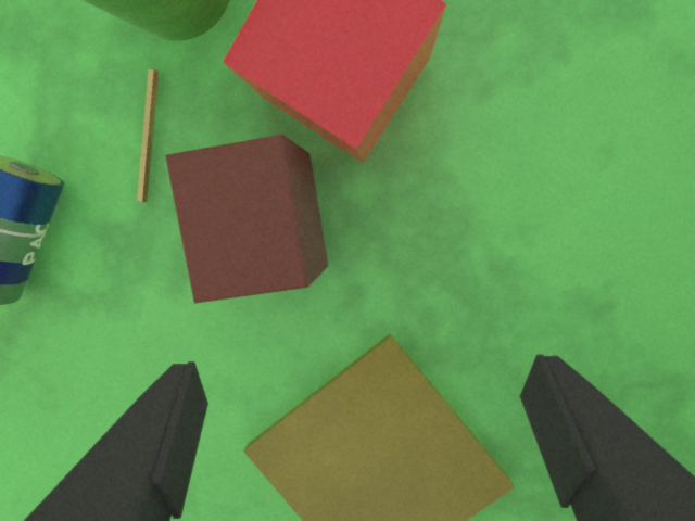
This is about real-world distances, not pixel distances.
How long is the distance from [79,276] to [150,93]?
0.316ft

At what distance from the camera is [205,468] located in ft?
0.771

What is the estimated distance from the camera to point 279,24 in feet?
0.504

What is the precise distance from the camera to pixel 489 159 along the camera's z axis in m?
0.206

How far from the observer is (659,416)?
0.699ft

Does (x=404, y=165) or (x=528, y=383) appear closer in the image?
(x=528, y=383)

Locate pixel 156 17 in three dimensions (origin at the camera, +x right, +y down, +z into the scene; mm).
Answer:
(-74, -94, 178)

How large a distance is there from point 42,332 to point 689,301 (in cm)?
31.0

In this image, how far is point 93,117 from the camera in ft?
0.715

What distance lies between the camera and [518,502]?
8.80 inches

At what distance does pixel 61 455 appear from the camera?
24.1 centimetres

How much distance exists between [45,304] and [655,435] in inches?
11.94

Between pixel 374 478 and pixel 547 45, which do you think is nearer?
pixel 547 45

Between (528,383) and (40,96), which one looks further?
(40,96)

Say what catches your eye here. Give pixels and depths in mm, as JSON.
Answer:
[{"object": "battery", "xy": [23, 221], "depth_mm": 201}, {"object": "tile", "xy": [378, 448], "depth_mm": 218}, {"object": "block", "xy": [337, 62], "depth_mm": 154}]

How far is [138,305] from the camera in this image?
227 millimetres

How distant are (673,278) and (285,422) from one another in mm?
190

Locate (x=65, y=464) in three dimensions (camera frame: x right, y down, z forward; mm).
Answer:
(-148, 107, 241)
